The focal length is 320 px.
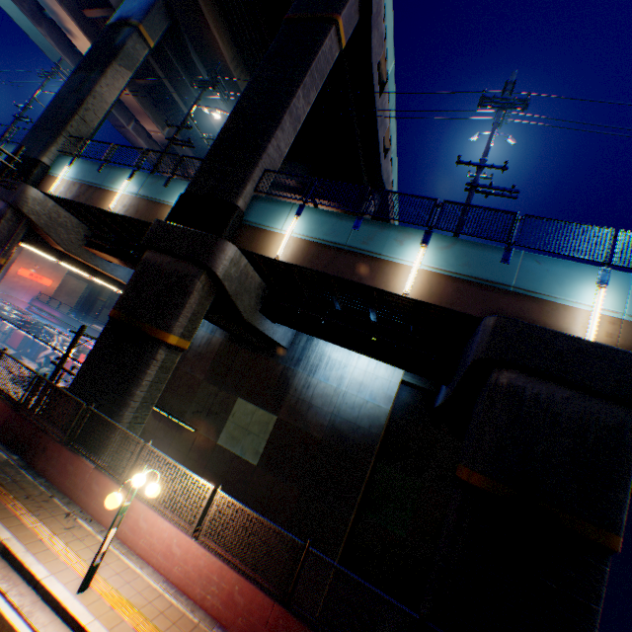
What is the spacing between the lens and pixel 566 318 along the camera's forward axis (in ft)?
29.9

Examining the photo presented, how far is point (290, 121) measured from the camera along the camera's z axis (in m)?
14.5

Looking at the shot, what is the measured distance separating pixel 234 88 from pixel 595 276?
2742cm

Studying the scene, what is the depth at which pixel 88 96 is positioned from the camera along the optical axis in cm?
1903

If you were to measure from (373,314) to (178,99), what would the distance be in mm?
30425

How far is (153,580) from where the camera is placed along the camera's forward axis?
23.7 ft

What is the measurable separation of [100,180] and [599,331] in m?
22.4

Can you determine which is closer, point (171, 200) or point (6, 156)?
point (171, 200)

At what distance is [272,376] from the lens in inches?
796

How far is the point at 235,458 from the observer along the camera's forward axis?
19.1 m

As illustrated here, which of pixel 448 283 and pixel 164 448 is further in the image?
pixel 164 448

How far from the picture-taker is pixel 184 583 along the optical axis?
724cm

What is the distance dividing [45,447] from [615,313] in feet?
55.5

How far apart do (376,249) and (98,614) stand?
37.7ft

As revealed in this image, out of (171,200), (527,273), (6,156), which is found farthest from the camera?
(6,156)

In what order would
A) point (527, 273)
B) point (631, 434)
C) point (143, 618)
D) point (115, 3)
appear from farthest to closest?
point (115, 3) → point (527, 273) → point (631, 434) → point (143, 618)

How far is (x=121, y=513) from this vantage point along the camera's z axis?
651 centimetres

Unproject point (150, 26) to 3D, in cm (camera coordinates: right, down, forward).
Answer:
(-1085, -1902, 2073)

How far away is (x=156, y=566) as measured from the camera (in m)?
7.52

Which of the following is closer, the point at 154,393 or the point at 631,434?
the point at 631,434

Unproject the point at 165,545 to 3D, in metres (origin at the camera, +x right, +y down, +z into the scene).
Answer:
(-3.63, 5.53, 7.62)

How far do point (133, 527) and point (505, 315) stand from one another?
11.7m

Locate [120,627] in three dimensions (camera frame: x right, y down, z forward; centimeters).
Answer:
(-361, 576, 584)
